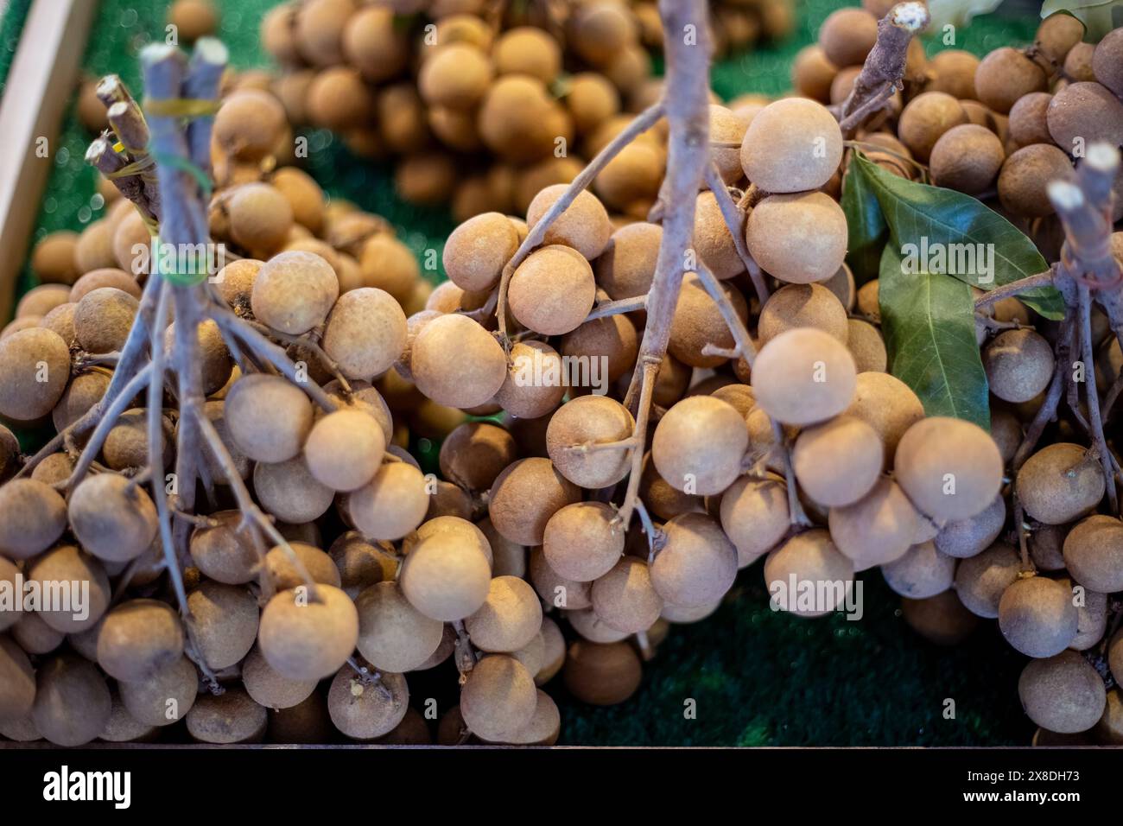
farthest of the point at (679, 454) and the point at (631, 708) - The point at (631, 708)
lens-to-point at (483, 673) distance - 35.8 cm
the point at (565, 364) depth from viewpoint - 36.7 cm
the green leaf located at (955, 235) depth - 37.5 cm
